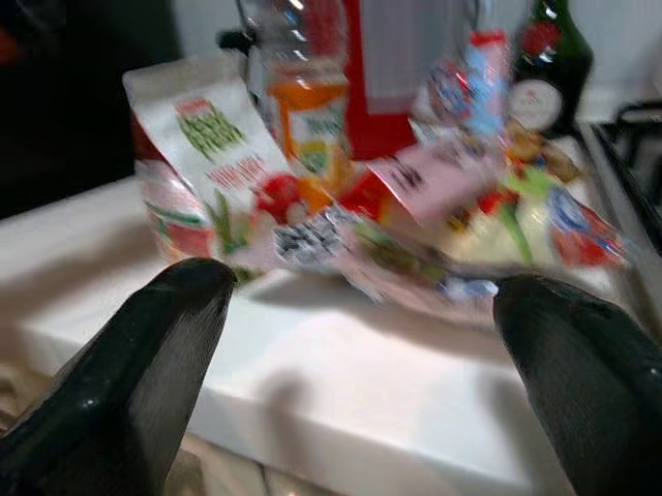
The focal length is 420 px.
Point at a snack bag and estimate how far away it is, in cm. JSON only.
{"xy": [199, 124], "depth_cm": 22.0}
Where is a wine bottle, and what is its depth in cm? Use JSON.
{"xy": [552, 62], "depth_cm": 43.1}
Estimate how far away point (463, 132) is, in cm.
19.0
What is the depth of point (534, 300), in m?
0.08
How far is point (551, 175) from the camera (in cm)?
20.6
